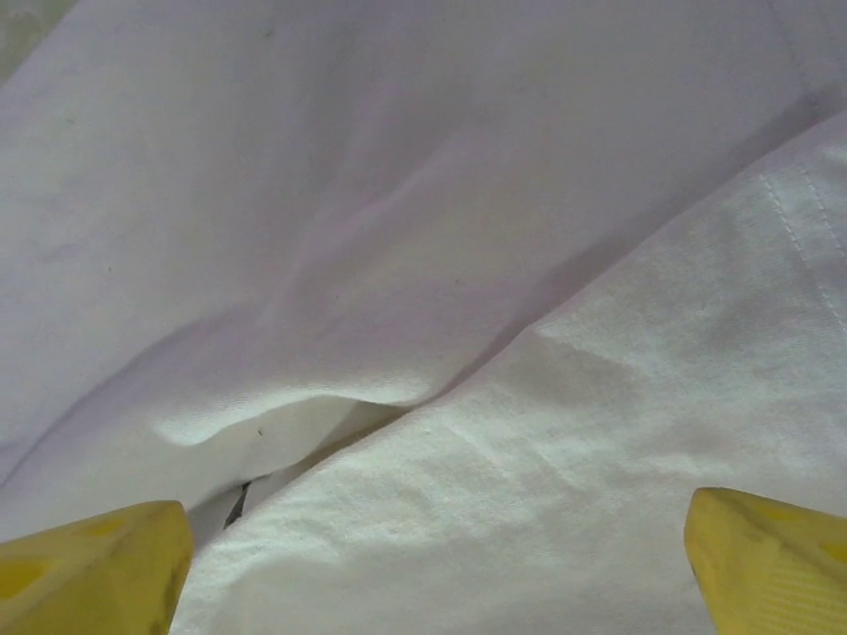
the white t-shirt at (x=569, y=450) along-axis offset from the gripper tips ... 4 centimeters.
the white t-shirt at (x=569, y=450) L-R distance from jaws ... Right: 4 centimeters.
